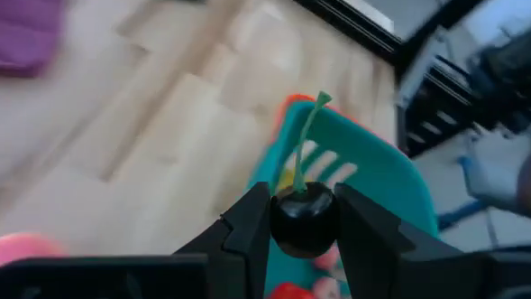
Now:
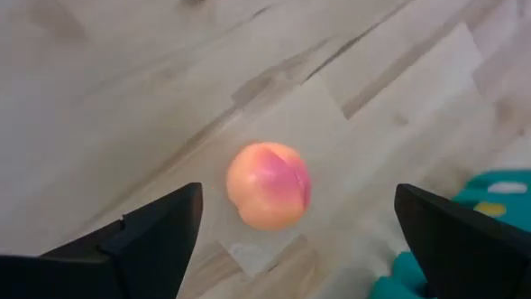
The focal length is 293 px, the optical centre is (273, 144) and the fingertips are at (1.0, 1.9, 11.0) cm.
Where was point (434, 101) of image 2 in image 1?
[192, 133]
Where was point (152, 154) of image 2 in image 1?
out of view
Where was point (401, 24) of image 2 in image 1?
[128, 94]
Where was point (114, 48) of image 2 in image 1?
out of view
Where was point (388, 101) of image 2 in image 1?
[145, 151]
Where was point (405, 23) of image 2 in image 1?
[131, 92]
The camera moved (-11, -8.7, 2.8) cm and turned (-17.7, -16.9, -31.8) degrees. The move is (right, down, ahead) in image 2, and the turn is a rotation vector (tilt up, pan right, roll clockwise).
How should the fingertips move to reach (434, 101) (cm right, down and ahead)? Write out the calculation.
In image 1: (192, 133)
Lens distortion: small
With the camera's turn undone = (192, 133) rotated by (17.7, 16.9, 31.8) degrees = (318, 24)
Shift in x = 318 - 434 = -116 px
Pixels from centre = 318 - 273 = 45 px
Depth = (focal length × move right - pixels from centre × move ahead) / shift = (293 × (-11) - 45 × 2.8) / (-116) = (-3223 - 126) / (-116) = -3349 / (-116) = 28.9 cm
Right of the camera = (x - centre x) × depth / focal length = (434 - 273) × 28.9 / 293 = 15.9 cm
Down from the camera = (y - centre y) × depth / focal length = (101 - 144) × 28.9 / 293 = -4.2 cm
Offset = (right, down, depth) - fingertips = (15.9, -4.2, 28.9) - (1.0, 1.9, 11.0) = (14.9, -6.1, 17.9) cm
Would closing now pinch that exact spot? no
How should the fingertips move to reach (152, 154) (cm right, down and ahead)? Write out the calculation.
In image 1: out of view, so can't triangulate
Depth ≈ 20.3 cm
Right of the camera = (x - centre x) × depth / focal length = (152 - 273) × 20.3 / 293 = -8.4 cm
Down from the camera = (y - centre y) × depth / focal length = (154 - 144) × 20.3 / 293 = 0.7 cm
Offset = (right, down, depth) - fingertips = (-8.4, 0.7, 20.3) - (1.0, 1.9, 11.0) = (-9.4, -1.2, 9.3) cm
Would closing now pinch that exact spot? no
